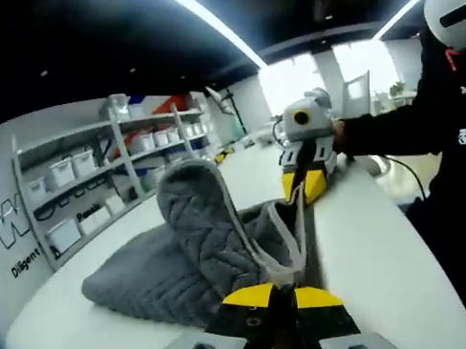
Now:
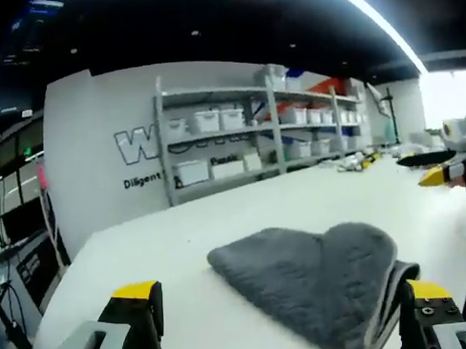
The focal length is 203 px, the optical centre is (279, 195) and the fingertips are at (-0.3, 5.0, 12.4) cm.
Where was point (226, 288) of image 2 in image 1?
[114, 316]
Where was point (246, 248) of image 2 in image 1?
[115, 263]
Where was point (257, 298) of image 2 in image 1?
[137, 305]
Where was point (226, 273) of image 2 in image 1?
[103, 297]
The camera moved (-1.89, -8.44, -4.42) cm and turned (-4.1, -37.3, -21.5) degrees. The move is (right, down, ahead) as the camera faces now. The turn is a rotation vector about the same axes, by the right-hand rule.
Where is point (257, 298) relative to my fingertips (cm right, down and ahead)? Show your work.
In image 1: (137, 305)
Lens distortion: too large to triangulate
Estimated depth ≈ 25.2 cm
Right of the camera ≈ -3.0 cm
Down from the camera ≈ 14.2 cm
From the fingertips = (right, down, depth) − fingertips = (-3.0, 14.2, 25.2) − (-0.3, 5.0, 12.4) = (-2.7, 9.2, 12.8) cm
Between the fingers? no
